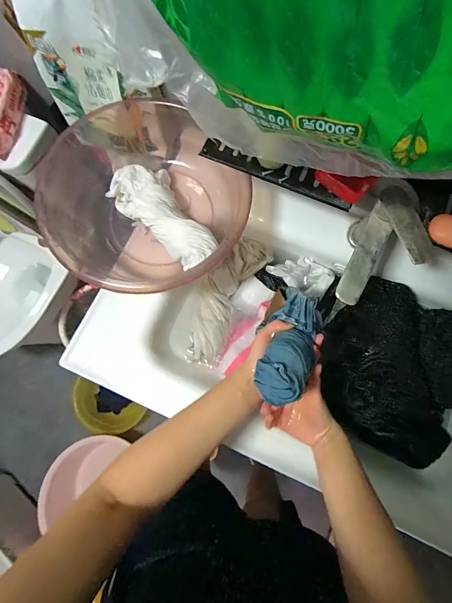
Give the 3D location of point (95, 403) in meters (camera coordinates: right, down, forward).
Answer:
(-0.480, 0.371, 1.310)

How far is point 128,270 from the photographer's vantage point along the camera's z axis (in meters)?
0.614

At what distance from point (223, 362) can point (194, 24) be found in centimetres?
53.9

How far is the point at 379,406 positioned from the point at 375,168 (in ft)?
1.455

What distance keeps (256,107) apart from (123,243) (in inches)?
17.89

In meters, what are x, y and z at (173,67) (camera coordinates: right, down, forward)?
(-0.049, -0.222, 0.286)

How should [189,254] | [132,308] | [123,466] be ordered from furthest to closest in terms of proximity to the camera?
[132,308]
[189,254]
[123,466]

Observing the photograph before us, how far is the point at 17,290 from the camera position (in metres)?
1.288

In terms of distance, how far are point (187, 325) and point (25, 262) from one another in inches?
36.20

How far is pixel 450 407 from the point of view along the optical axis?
0.566 meters

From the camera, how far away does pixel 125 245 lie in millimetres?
629

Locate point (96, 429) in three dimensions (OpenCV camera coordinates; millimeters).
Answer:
(-475, 467, 1313)

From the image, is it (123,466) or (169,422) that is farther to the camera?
(169,422)

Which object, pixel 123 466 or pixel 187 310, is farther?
pixel 187 310

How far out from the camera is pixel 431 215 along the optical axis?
435mm

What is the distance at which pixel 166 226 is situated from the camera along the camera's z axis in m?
0.568

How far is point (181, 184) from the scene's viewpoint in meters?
0.637

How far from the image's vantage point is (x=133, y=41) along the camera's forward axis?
0.879ft

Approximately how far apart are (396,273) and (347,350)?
180mm

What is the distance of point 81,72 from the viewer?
51.8 centimetres

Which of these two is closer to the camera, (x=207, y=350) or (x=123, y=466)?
(x=123, y=466)

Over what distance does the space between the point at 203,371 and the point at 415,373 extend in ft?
1.261

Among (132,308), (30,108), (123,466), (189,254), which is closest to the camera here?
(123,466)
